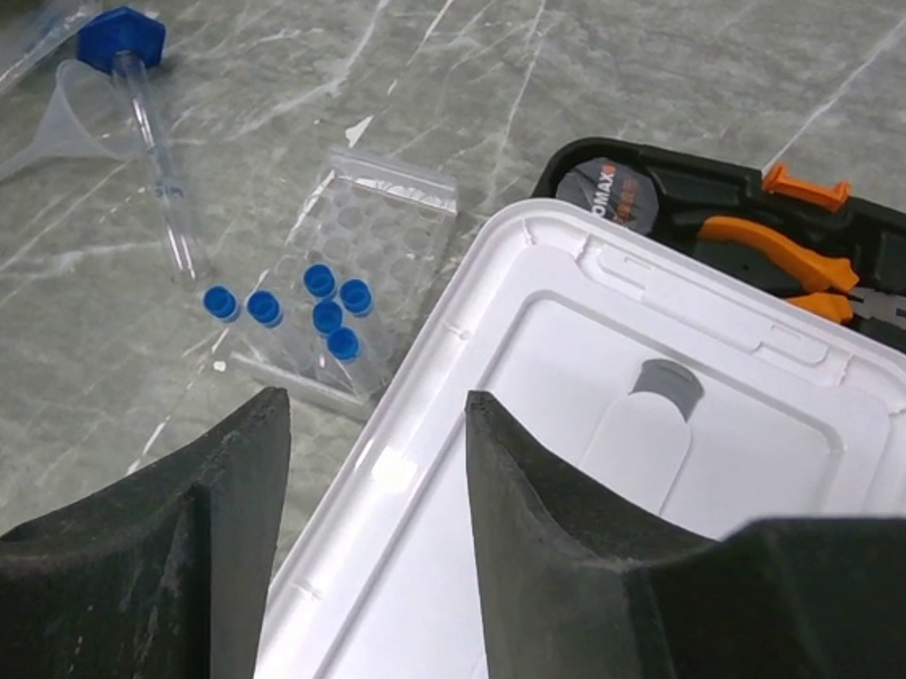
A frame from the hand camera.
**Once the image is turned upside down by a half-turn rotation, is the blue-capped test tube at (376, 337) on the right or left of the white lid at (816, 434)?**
right

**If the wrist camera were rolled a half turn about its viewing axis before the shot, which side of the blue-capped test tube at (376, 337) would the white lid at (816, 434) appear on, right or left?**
left

